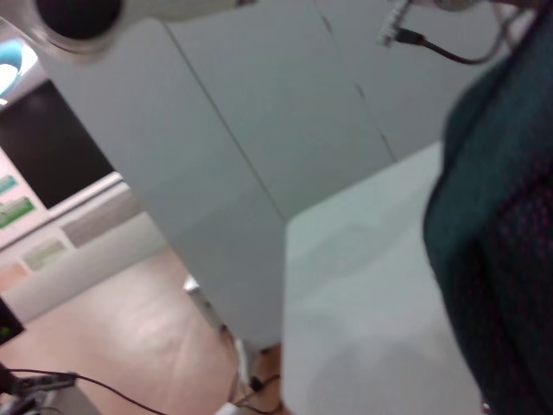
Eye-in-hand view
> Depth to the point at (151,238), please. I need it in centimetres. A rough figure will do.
366 cm
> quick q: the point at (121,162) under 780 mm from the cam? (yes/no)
no
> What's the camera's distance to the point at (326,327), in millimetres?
440 mm
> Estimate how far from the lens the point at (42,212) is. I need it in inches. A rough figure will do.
148 in
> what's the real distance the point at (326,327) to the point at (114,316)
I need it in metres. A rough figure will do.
2.90 m
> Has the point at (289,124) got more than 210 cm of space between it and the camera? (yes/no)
no
